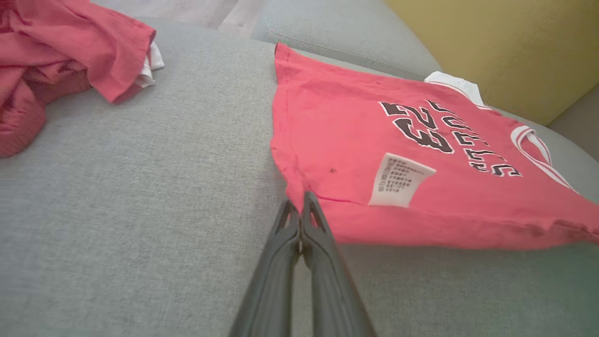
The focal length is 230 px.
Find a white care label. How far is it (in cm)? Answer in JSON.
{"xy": [399, 179], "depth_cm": 12.1}
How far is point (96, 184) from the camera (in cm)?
16.4
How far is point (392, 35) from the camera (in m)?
0.657
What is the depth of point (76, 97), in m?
0.207
